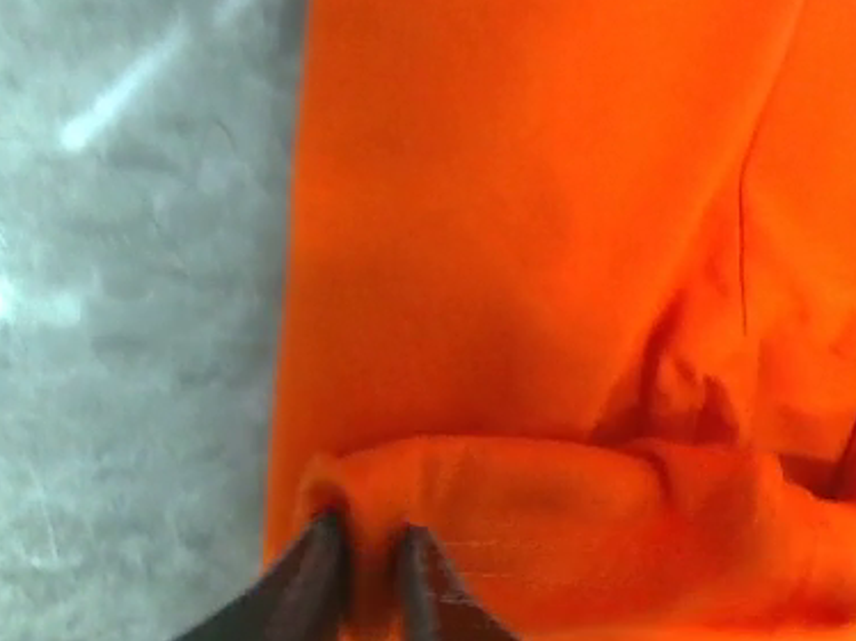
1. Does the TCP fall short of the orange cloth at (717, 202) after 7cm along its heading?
no
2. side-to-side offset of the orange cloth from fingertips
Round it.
The lateral offset of the orange cloth from the gripper fingertips is 6cm to the right.
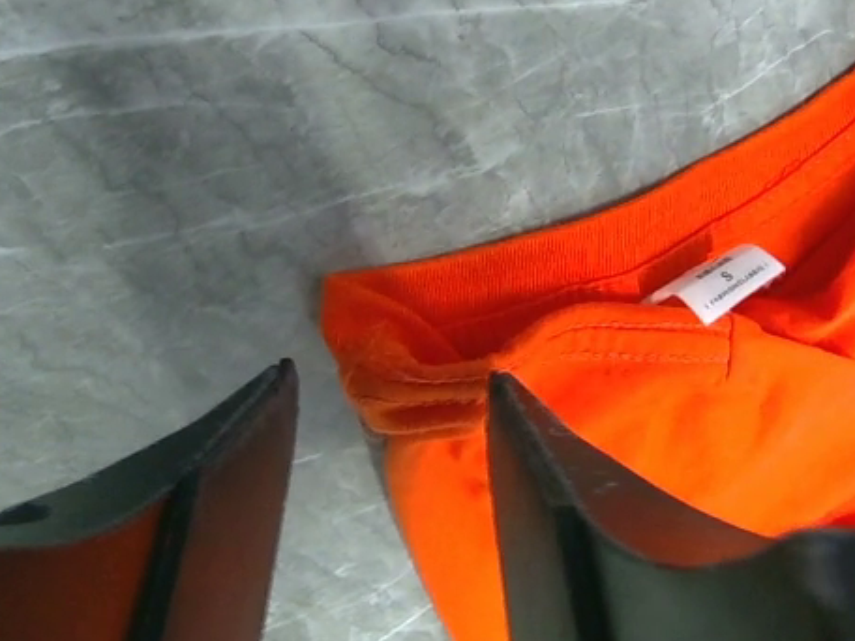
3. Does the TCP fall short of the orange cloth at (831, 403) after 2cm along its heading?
yes
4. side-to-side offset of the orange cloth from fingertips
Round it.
The lateral offset of the orange cloth from the gripper fingertips is 13cm to the right.
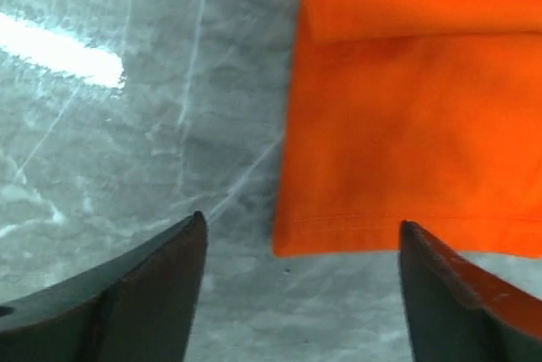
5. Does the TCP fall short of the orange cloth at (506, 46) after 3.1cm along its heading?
yes
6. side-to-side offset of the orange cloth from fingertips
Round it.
The lateral offset of the orange cloth from the gripper fingertips is 8cm to the right.
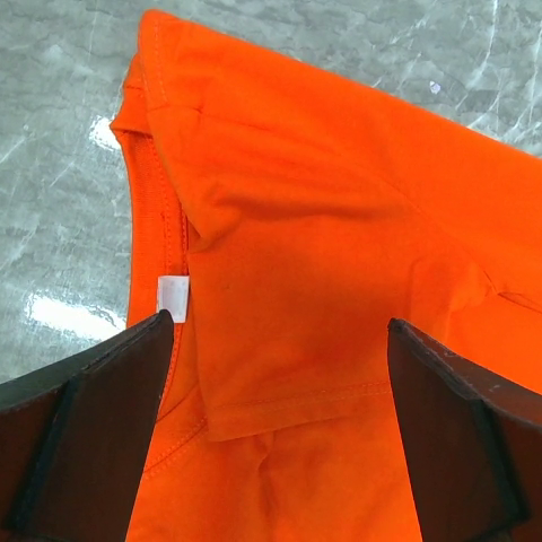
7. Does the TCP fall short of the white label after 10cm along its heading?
no
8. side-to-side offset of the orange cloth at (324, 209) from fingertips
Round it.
The lateral offset of the orange cloth from the gripper fingertips is 2cm to the right.
